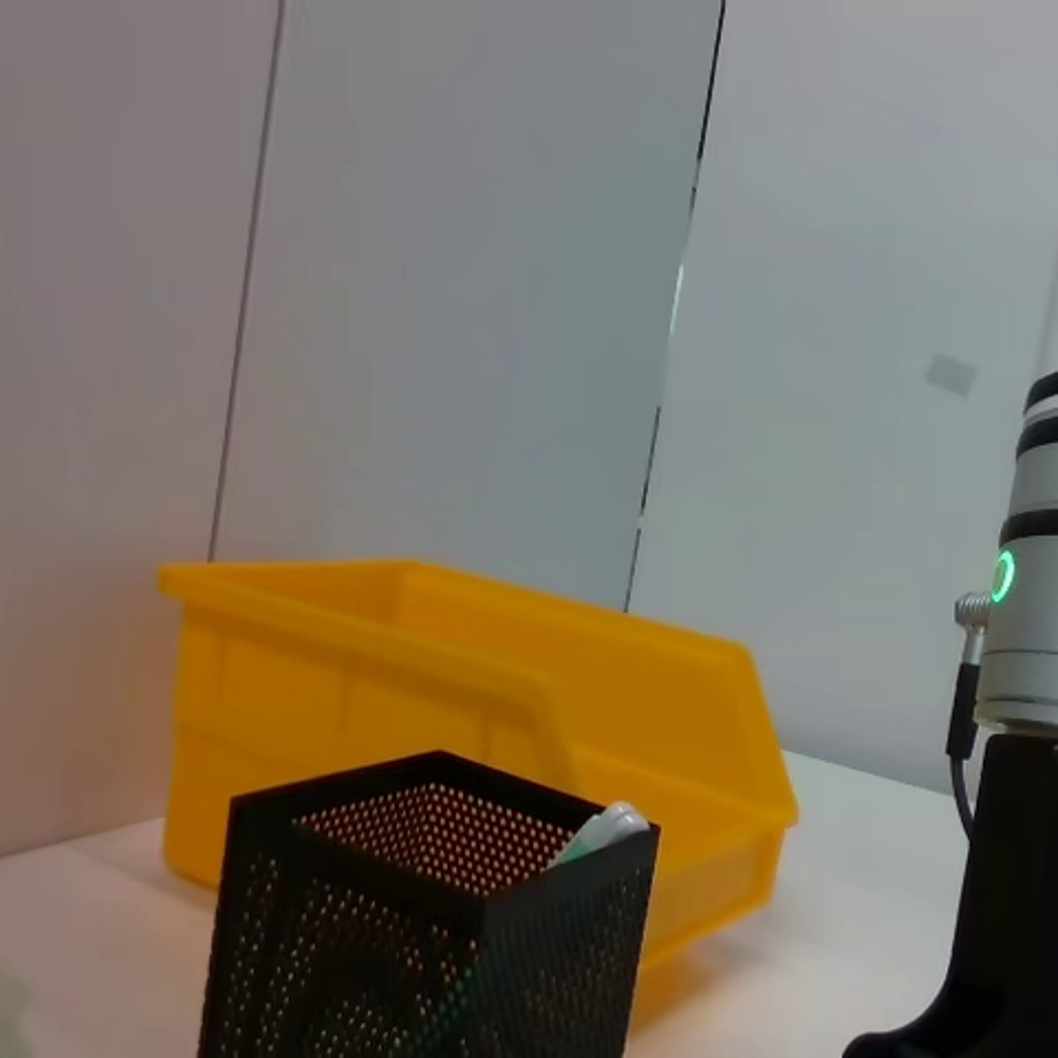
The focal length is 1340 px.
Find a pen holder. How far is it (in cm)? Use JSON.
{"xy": [426, 926], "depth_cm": 27.5}
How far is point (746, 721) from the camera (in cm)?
53.4
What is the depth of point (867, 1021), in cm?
50.4
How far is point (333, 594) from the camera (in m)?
0.581
